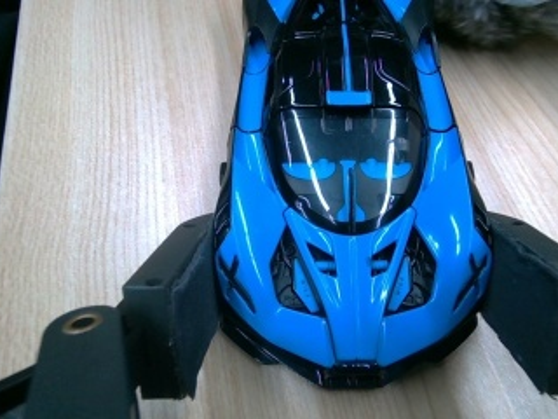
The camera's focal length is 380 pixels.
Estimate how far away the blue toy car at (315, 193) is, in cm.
8.4
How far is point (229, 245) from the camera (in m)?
0.080
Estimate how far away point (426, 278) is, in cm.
7.6
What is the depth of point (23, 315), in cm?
10.3
